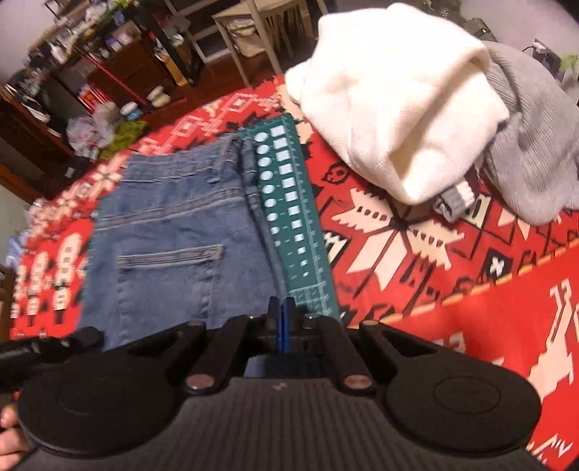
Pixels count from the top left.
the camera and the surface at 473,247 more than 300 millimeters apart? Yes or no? No.
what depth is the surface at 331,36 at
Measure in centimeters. Approx. 17.3 centimeters.
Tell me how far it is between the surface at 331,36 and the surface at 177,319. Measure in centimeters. Approx. 25.9 centimeters.
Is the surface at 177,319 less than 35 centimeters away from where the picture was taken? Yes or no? Yes.
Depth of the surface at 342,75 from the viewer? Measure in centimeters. Approx. 16.0 centimeters.
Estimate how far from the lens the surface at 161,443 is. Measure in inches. Approx. 1.4 inches.
